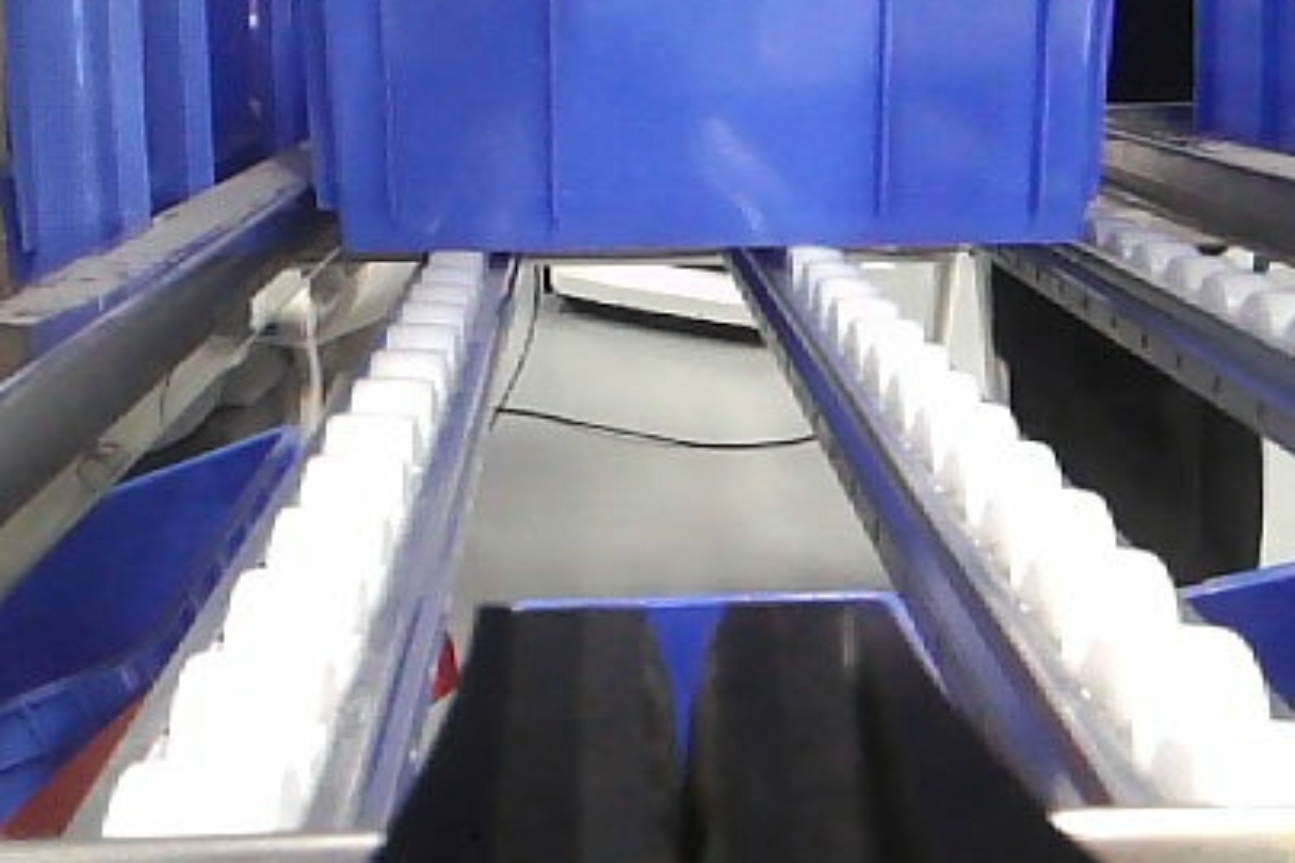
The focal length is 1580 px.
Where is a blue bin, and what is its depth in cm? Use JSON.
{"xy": [612, 33], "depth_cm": 64.0}
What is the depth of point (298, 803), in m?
0.249
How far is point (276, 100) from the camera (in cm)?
93.5
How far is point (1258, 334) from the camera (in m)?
0.600
